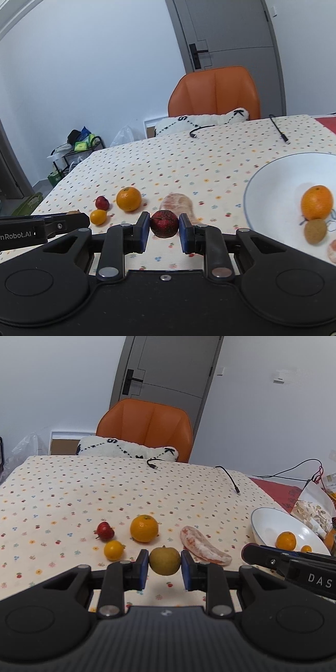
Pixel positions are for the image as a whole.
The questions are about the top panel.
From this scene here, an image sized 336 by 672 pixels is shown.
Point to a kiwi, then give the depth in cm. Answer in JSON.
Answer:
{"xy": [315, 230], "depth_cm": 14.1}

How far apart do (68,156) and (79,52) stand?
1150mm

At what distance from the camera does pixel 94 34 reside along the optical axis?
1.438 metres

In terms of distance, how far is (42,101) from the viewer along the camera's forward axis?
182.7 cm

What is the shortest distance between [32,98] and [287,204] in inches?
101.26

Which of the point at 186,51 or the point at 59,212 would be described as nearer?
the point at 59,212

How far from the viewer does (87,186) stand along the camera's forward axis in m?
0.409

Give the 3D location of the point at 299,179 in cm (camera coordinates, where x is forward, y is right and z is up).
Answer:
(22.7, 18.6, -1.6)

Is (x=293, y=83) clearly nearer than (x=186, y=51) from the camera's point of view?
Yes

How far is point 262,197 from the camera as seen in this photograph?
0.211 meters

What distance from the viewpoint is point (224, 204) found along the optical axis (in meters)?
0.255

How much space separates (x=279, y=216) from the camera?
19.6 centimetres

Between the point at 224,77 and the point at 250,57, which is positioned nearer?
the point at 224,77

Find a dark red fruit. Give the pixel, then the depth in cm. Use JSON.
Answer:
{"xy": [164, 223], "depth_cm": 12.5}

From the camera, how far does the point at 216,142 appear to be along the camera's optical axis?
1.464ft

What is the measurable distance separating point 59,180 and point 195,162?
2129 mm

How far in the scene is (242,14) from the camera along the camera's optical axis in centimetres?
119.0

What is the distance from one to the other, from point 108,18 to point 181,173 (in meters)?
1.827

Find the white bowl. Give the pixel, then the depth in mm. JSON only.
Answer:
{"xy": [277, 165], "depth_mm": 238}

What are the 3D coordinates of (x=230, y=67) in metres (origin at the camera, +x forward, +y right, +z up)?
(0.840, 0.316, 0.506)
